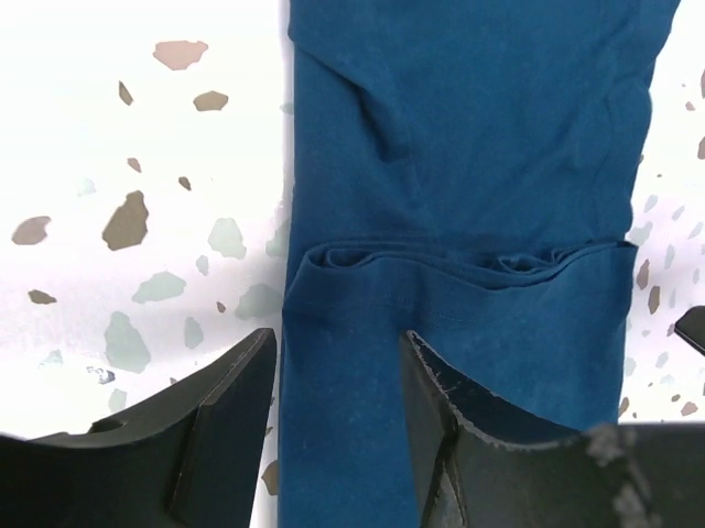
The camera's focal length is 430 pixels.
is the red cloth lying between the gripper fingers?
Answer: The cloth is blue, not red.
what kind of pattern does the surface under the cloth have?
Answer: It has a terrazzo-like pattern of irregular brown, pinkish and grey-green flecks on white.
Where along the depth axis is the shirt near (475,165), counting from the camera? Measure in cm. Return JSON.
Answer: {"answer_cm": 22.0}
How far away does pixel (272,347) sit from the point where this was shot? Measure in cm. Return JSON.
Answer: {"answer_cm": 13.8}
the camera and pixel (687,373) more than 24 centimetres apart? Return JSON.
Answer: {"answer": true}
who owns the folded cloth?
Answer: can't tell from the photo
